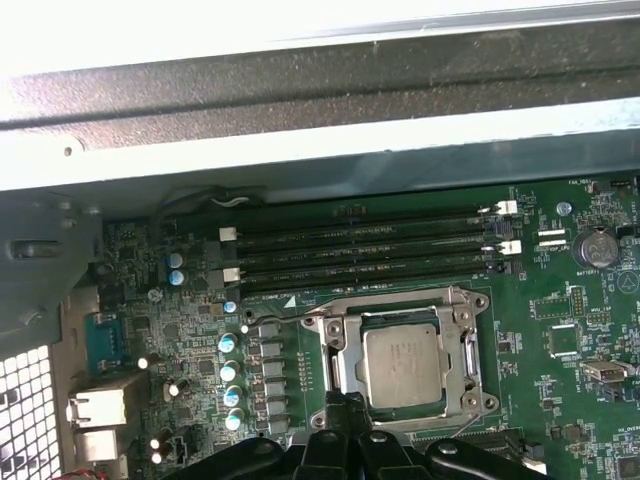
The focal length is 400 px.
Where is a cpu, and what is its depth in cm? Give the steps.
Location: (401, 367)
Opposite edges: (397, 326), (407, 406)
Size in the image = √((407 - 397)² + (406 - 326)²) = 81 px
True size ≈ 4.2 cm
Depth = focal length · true size / size in the image = 400 · 4.2 / 81 = 20.7 cm
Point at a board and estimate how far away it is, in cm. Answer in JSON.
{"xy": [561, 401], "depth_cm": 21.7}
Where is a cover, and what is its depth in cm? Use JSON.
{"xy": [401, 310], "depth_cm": 21.0}
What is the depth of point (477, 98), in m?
0.067
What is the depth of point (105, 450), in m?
0.186
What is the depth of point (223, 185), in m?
0.173
